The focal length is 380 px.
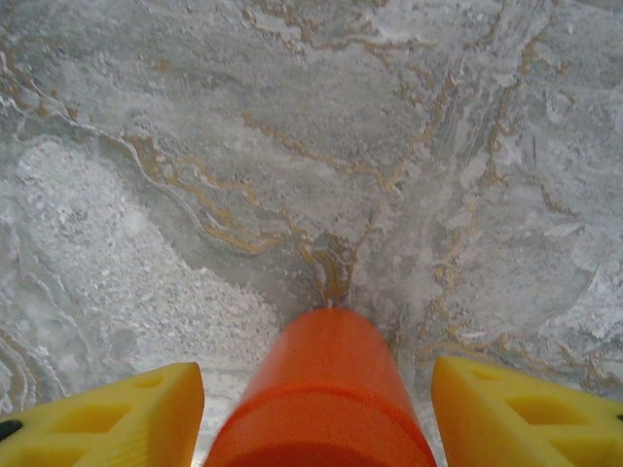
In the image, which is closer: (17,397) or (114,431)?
(114,431)

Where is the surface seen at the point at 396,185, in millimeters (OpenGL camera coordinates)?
(37, 21, -167)

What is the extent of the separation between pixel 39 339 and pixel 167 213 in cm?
8.7

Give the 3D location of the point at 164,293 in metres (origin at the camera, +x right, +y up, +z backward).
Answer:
(-0.068, -0.027, -0.174)

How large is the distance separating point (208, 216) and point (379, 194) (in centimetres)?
7.7

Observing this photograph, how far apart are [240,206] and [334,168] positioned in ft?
0.149

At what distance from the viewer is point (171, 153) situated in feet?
0.573

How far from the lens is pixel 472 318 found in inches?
6.46

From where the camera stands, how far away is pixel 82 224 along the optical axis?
0.178 meters

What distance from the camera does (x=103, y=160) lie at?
0.581ft

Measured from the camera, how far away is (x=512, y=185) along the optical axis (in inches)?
6.43

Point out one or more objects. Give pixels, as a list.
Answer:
- orange bottle [320,389]

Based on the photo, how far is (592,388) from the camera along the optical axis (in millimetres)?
160

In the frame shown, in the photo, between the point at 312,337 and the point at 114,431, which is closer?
the point at 114,431

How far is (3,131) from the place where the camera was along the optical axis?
0.594ft

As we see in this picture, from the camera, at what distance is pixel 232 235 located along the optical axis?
0.172 m

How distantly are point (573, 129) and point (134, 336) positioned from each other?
216mm

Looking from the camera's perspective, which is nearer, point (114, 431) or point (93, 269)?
point (114, 431)
